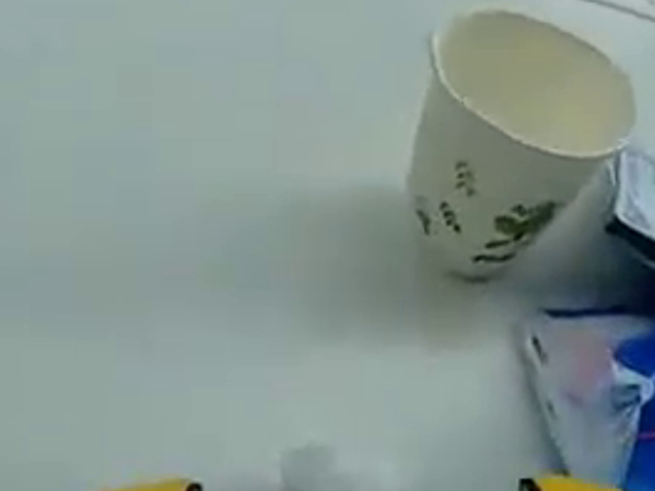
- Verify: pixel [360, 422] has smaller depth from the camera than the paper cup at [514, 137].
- Nope
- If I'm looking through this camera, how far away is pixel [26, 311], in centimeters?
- 16.6 centimeters
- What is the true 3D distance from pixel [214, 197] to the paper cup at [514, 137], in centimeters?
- 12.0 centimeters
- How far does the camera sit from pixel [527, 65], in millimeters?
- 163 millimeters
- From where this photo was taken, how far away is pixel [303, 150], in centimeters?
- 22.0 centimeters
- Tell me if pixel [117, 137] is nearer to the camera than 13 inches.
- Yep
